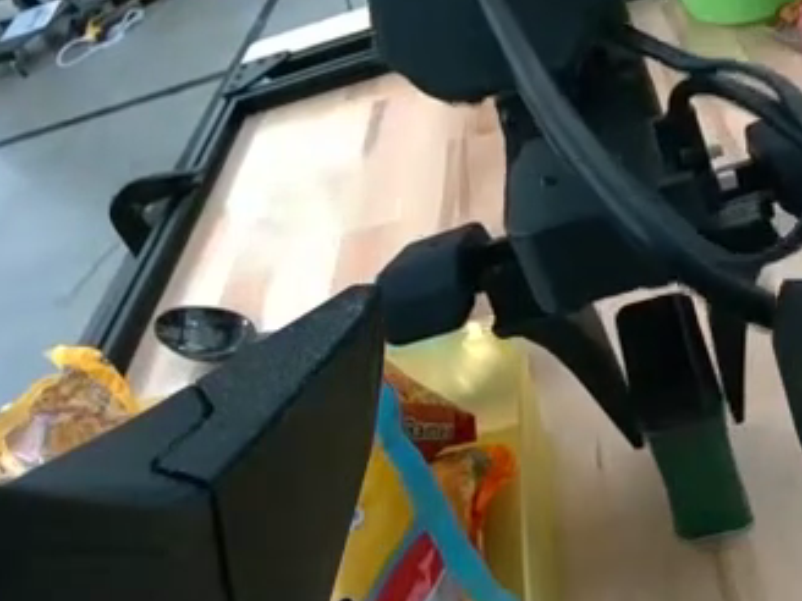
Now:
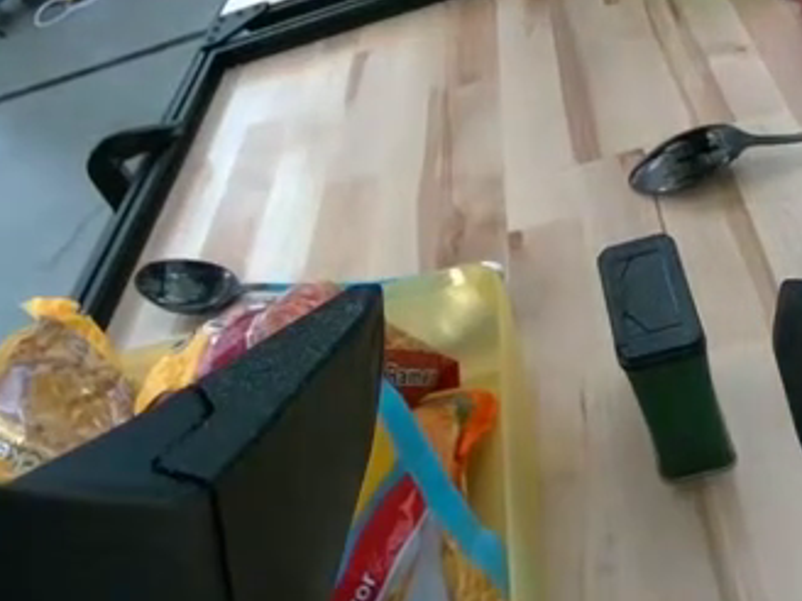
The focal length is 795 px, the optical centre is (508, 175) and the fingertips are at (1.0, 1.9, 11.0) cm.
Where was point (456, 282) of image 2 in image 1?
[472, 335]
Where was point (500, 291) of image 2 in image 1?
[516, 346]
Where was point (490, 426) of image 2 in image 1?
[506, 480]
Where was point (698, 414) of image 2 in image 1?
[715, 475]
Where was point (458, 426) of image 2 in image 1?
[474, 481]
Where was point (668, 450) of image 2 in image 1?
[684, 510]
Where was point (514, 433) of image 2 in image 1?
[530, 488]
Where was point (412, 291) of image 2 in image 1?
[428, 345]
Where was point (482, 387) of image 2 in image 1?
[498, 441]
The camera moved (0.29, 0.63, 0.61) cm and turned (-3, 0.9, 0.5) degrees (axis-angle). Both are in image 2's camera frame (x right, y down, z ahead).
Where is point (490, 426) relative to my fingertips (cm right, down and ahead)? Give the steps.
Match in image 1: (506, 480)
Lens distortion: small
Corrected for the turn = (506, 480) rotated by (3, -0.9, -0.5) degrees = (496, 433)
Shift in y = 433 − 426 = 7 px, too small to triangulate
Estimated depth ≈ 34.5 cm
Right of the camera = (x − centre x) × depth ÷ focal length = (490 − 508) × 34.5 ÷ 795 = -0.8 cm
Down from the camera = (y − centre y) × depth ÷ focal length = (426 − 175) × 34.5 ÷ 795 = 10.9 cm
From the fingertips = (right, down, depth) − fingertips = (-0.8, 10.9, 34.5) − (1.0, 1.9, 11.0) = (-1.8, 9.0, 23.5) cm
Is that point where the fingertips would close? no
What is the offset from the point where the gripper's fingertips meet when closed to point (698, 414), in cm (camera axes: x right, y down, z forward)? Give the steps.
Match in image 1: (715, 475)
Lens distortion: small, but there's too little parallax to triangulate reliably
Estimated depth ≈ 28.9 cm
Right of the camera = (x − centre x) × depth ÷ focal length = (698 − 508) × 28.9 ÷ 795 = 6.9 cm
Down from the camera = (y − centre y) × depth ÷ focal length = (414 − 175) × 28.9 ÷ 795 = 8.7 cm
From the fingertips = (right, down, depth) − fingertips = (6.9, 8.7, 28.9) − (1.0, 1.9, 11.0) = (5.9, 6.8, 17.9) cm
Is that point where the fingertips would close? no
